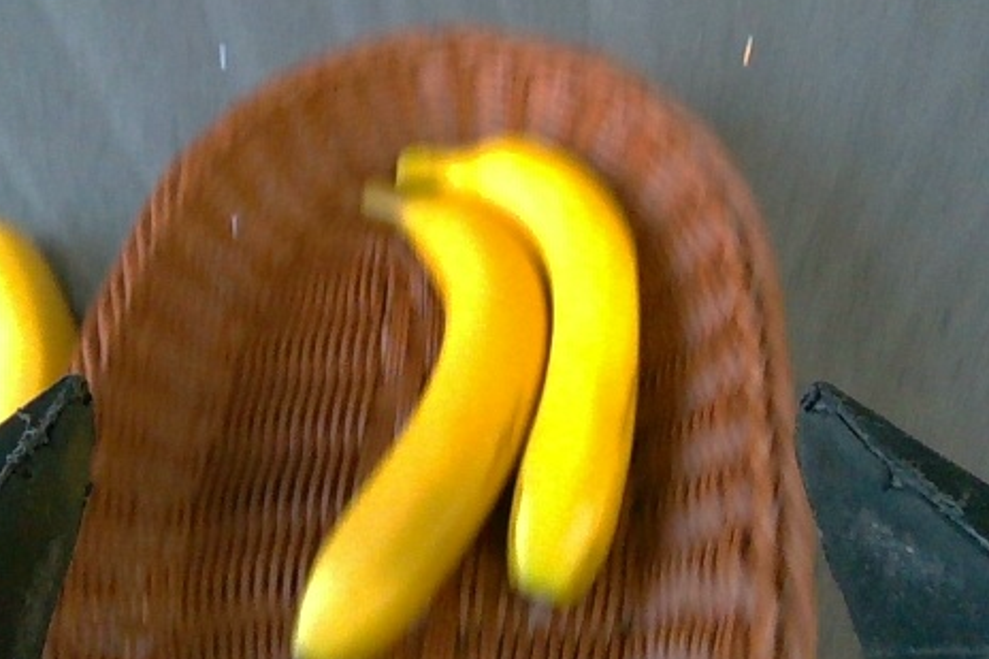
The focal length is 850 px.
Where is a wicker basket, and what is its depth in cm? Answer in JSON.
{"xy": [263, 327], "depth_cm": 36.0}
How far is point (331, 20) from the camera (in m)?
0.494
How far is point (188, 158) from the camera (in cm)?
35.5
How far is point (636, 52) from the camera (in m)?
0.433
